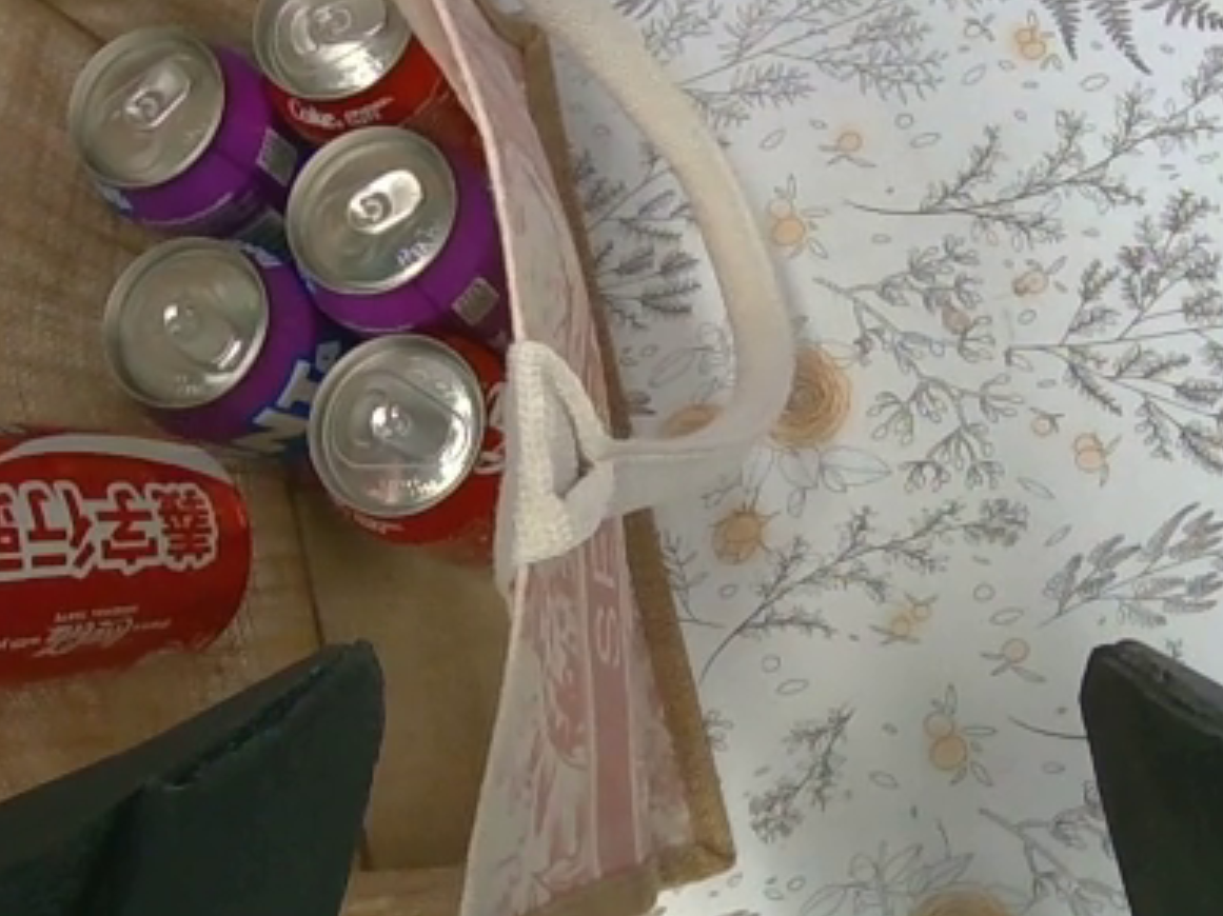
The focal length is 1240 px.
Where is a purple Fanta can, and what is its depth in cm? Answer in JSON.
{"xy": [175, 131], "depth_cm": 38.6}
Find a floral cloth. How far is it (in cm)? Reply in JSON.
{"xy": [1158, 367], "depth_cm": 44.3}
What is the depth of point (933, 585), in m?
0.44
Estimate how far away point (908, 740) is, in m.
0.43
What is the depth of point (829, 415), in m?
0.46
